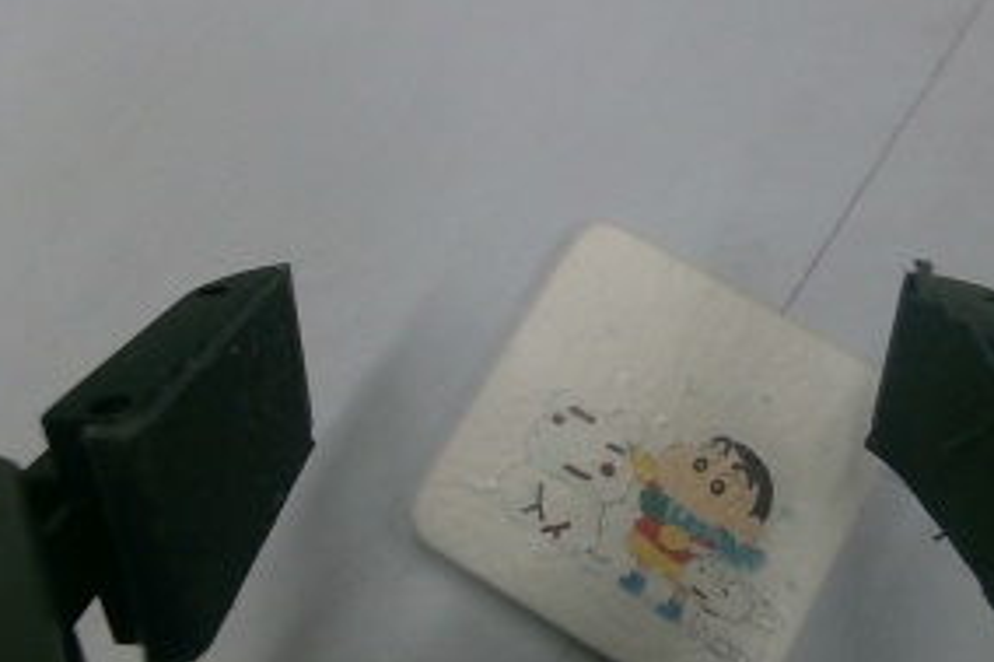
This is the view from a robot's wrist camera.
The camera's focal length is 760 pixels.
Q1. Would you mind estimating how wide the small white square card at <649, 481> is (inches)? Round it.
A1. 2

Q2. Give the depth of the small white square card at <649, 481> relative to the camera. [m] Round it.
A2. 0.11

